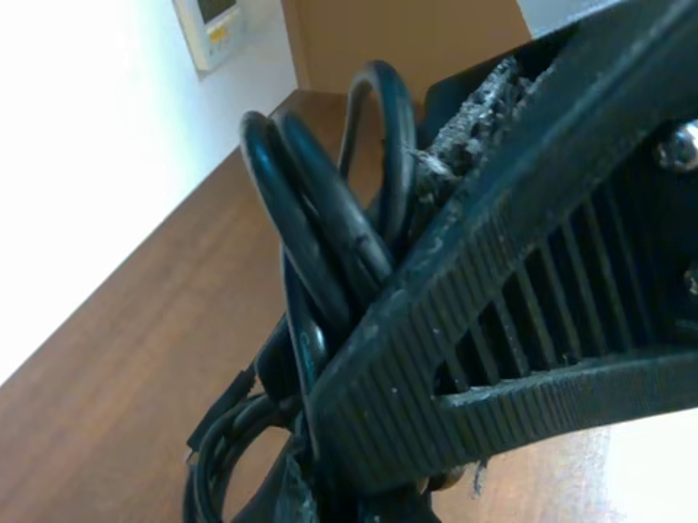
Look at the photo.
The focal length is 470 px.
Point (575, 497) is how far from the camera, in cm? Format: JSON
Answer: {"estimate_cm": 35.9}
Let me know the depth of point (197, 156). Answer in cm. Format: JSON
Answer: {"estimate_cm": 68.8}
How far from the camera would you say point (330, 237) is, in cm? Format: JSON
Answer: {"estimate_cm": 7.3}
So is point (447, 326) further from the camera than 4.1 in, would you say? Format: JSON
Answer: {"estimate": false}
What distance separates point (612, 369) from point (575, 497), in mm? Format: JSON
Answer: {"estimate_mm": 360}
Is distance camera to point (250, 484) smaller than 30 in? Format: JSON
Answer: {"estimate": true}
